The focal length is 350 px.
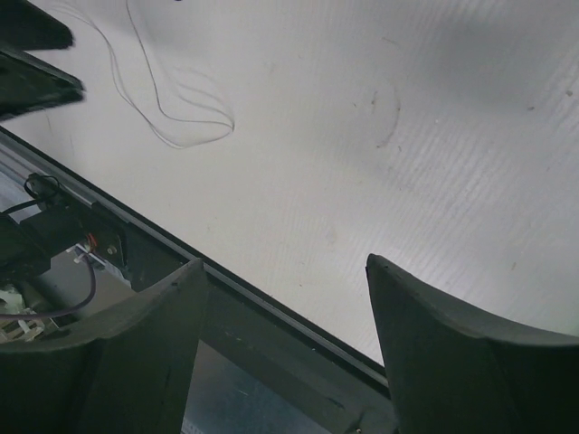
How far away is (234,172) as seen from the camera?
0.316 meters

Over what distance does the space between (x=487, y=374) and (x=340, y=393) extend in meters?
0.372

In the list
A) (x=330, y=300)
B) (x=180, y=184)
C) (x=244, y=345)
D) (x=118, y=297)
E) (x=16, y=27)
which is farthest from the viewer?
(x=118, y=297)

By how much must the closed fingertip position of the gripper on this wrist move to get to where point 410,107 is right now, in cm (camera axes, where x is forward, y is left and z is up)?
(6.5, -7.4, 8.8)

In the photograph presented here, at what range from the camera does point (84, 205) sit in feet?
1.601

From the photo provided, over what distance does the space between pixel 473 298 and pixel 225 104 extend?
241mm

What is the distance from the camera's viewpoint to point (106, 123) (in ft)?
1.245

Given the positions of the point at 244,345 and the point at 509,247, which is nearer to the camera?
the point at 509,247

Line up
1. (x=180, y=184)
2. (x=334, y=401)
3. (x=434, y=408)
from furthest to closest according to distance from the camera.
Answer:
(x=334, y=401)
(x=180, y=184)
(x=434, y=408)

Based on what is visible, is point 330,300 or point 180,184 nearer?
point 330,300

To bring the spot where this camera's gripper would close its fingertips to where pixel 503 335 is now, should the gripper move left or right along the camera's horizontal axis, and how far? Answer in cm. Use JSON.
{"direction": "right", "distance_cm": 4.1}

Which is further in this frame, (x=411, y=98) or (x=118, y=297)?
(x=118, y=297)

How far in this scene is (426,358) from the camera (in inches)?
3.46

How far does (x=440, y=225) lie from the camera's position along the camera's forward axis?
24.1 cm

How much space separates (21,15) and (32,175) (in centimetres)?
38.7

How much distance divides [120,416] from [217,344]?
1.422ft

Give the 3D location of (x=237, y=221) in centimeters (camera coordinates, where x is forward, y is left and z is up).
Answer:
(34.7, 5.2, 0.0)

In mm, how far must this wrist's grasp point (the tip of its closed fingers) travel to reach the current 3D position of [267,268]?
212

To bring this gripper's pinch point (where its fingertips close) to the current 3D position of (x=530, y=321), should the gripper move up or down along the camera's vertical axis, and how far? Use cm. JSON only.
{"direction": "down", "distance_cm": 5.1}

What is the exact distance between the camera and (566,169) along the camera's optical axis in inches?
7.43

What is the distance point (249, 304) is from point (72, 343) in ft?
1.140

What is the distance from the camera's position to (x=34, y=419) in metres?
0.054

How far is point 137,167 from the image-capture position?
0.389 meters

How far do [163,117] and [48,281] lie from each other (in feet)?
2.030

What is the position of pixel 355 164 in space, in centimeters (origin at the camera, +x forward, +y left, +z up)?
(25.1, -4.6, 4.1)

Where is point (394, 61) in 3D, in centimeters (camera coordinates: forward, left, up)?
(20.6, -6.1, 9.4)

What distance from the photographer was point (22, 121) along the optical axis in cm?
47.4
